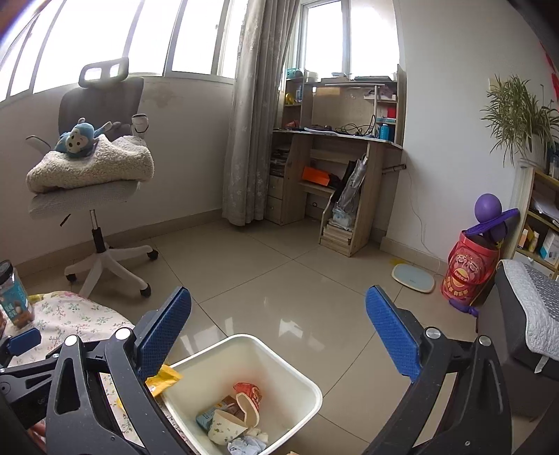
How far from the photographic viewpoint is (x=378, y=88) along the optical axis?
1082mm

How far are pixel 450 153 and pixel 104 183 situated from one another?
1653 mm

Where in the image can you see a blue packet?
[206,417]

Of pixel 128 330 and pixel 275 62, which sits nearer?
pixel 128 330

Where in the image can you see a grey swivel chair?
(87,199)

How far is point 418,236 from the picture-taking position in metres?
1.173

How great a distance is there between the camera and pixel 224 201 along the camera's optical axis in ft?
4.870

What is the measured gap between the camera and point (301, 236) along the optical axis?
1.508 metres

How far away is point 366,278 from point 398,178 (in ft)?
2.236

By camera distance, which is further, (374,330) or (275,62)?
(275,62)

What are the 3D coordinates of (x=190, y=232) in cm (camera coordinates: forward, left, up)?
(140.3, 61.2, -2.8)

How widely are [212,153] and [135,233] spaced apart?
77.9 cm

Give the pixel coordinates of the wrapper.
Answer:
(164, 378)

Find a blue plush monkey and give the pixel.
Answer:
(79,138)

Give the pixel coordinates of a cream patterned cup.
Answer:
(225, 427)

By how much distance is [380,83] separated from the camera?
1.054 m

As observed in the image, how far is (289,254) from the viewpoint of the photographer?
127.1 cm

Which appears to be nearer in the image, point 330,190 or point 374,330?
point 374,330

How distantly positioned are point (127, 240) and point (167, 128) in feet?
2.534

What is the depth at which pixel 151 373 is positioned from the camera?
0.060 meters

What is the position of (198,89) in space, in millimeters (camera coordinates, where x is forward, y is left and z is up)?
(1175, 552, 954)

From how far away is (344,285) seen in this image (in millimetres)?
1012

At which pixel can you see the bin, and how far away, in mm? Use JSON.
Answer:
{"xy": [311, 385], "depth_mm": 293}
